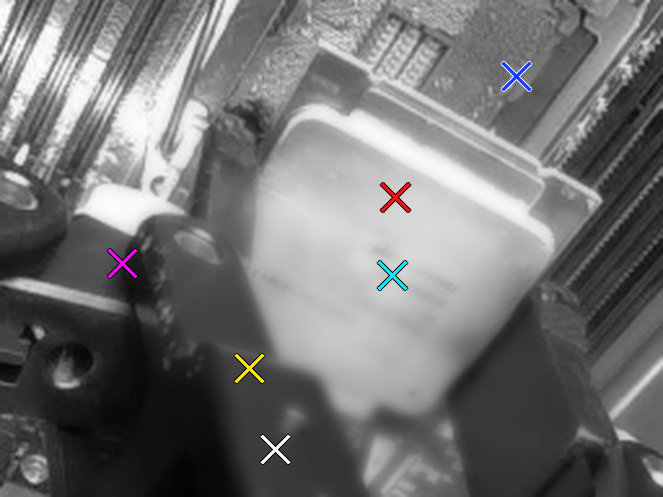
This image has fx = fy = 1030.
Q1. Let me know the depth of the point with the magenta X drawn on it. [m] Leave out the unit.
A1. 0.115

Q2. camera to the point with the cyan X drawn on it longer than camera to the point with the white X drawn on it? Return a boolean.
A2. True

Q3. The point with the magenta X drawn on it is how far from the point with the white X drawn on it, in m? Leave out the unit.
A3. 0.041

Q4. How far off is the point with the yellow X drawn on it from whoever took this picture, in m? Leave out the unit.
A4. 0.091

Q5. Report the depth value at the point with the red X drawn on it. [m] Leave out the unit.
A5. 0.146

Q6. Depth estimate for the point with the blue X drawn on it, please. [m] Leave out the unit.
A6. 0.212

